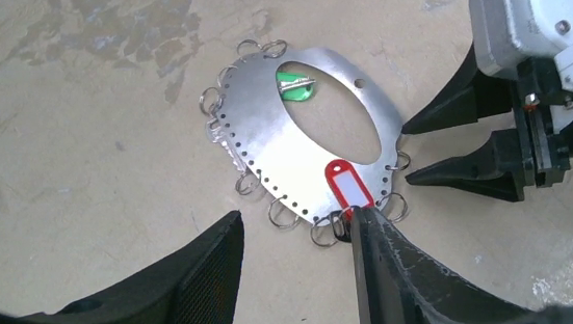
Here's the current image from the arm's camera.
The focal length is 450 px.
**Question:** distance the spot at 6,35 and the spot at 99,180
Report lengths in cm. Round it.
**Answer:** 18 centimeters

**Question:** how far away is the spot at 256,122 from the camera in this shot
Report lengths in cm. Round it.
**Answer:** 37 centimeters

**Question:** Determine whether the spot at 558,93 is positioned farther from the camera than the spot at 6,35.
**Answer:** nope

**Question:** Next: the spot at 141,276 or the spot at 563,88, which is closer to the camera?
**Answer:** the spot at 141,276

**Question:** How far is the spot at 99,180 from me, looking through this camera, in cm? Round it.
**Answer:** 37 centimeters

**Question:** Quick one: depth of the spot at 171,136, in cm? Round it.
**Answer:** 37 centimeters

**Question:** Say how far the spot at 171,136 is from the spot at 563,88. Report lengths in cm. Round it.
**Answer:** 29 centimeters

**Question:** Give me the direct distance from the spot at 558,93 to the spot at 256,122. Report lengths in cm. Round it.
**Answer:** 23 centimeters

